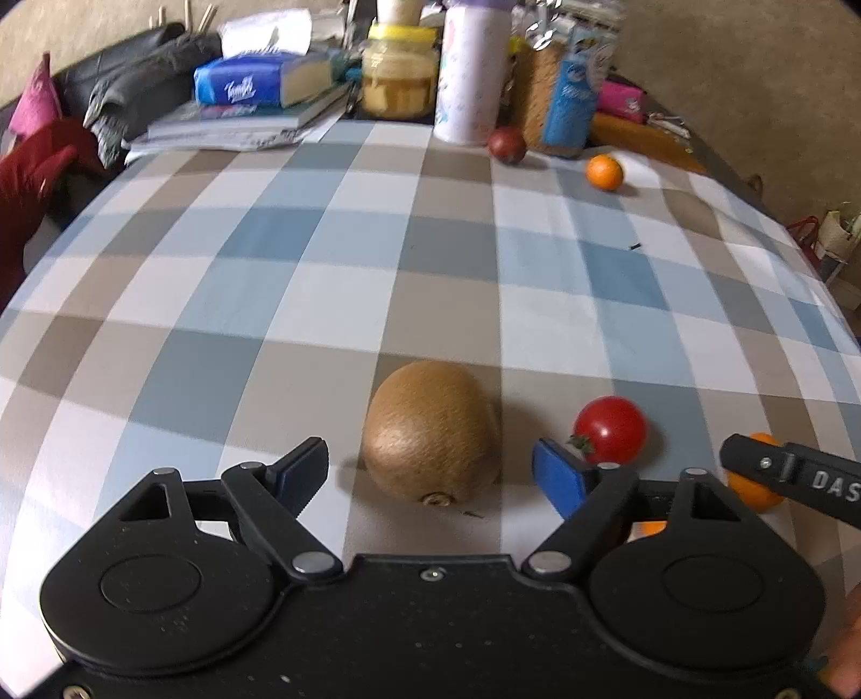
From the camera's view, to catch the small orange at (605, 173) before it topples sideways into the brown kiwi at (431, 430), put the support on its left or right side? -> left
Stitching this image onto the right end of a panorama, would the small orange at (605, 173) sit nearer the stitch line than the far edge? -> no
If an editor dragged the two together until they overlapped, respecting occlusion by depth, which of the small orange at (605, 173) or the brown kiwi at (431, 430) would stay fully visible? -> the brown kiwi
